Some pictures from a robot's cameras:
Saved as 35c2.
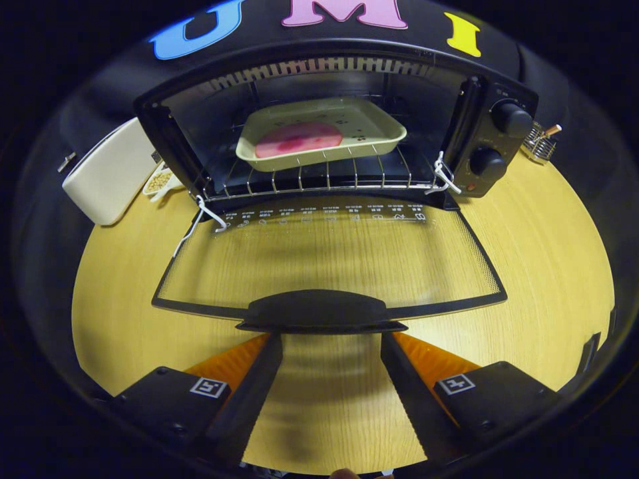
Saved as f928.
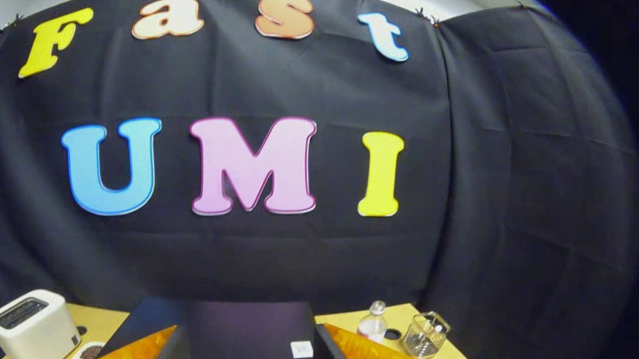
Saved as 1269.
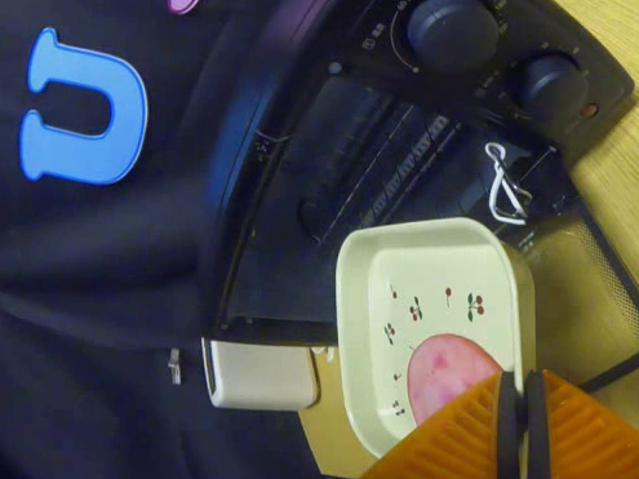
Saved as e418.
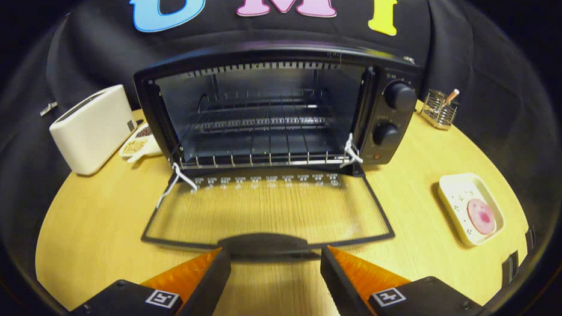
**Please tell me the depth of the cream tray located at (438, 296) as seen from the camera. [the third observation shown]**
7.5 inches

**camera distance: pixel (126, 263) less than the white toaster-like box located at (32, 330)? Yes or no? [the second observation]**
no

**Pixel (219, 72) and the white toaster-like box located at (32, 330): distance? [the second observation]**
33.0 inches

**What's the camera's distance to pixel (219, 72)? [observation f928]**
25.9 inches

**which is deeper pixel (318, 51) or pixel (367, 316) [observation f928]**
pixel (318, 51)

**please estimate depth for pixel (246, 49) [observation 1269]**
25.7 inches

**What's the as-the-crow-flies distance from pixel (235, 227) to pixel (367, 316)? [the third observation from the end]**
16.9 inches

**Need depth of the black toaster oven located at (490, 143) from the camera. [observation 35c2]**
5.3 inches

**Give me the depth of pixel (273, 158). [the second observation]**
27.9 inches

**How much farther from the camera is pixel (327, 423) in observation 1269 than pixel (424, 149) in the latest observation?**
9.5 inches

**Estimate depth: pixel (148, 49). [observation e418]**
19.1 inches

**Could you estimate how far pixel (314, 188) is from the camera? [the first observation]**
7.6 inches

